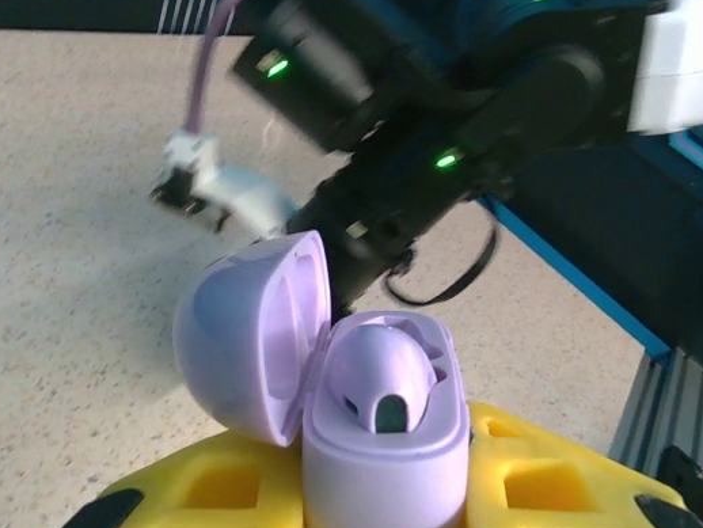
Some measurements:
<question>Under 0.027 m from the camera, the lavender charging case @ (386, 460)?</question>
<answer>No.</answer>
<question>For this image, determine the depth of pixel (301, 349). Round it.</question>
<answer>0.07 m.</answer>
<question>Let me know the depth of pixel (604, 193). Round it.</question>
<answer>0.69 m.</answer>
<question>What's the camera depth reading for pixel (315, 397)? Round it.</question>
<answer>0.07 m.</answer>
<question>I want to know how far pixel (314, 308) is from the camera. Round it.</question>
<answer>0.09 m.</answer>
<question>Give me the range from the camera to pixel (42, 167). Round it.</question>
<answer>0.44 m.</answer>
